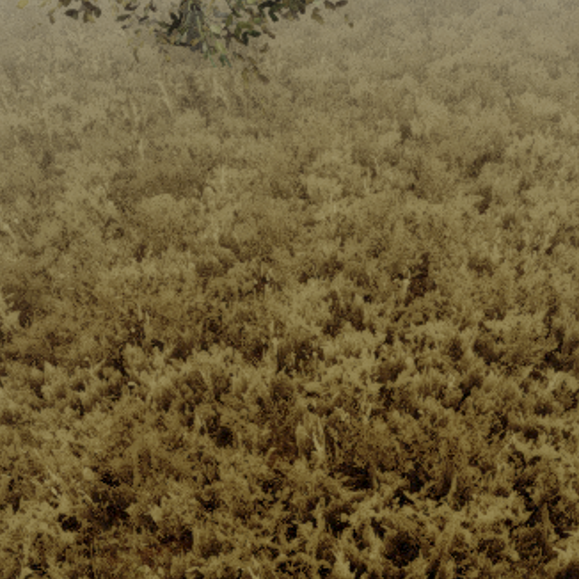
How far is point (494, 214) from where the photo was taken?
20.7 ft

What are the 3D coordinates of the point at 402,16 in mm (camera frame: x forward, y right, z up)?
(11895, 2443, 5787)

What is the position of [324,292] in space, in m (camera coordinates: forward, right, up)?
(5.18, 0.34, -0.03)

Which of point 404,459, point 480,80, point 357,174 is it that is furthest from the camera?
point 480,80

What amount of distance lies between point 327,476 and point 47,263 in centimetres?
356

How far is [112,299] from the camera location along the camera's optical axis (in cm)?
507

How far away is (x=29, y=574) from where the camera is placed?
3850 millimetres

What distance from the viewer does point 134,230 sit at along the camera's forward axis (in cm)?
635

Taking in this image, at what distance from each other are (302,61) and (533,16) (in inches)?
213

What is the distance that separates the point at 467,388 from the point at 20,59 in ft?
31.5

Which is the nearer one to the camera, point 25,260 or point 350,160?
point 25,260

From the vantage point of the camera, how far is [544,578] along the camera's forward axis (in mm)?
3494

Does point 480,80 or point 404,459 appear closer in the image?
point 404,459

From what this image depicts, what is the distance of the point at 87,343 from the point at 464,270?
3.45 m

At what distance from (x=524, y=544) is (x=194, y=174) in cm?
569

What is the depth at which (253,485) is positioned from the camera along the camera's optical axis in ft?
12.7

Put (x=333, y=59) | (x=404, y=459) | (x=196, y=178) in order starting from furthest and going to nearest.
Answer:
(x=333, y=59)
(x=196, y=178)
(x=404, y=459)

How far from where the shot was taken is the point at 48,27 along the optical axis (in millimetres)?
12343

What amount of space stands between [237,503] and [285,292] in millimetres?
2120

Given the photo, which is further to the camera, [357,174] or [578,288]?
[357,174]

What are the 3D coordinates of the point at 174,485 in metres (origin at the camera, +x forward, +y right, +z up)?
(4.03, -0.76, -1.35)

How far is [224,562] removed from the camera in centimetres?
359

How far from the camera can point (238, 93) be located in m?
8.69
